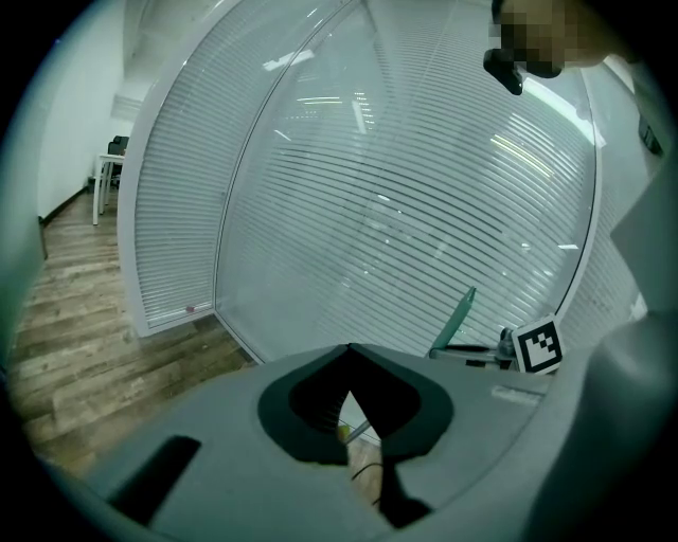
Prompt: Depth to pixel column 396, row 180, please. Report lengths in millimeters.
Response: 374 mm.

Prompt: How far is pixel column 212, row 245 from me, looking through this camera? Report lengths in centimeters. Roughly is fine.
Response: 66 cm.

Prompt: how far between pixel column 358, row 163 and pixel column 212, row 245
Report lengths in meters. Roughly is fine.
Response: 0.77 m.

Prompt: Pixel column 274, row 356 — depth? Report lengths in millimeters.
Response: 636 mm.

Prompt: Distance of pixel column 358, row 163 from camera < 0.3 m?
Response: No.

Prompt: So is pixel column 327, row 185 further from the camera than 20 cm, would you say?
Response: Yes.

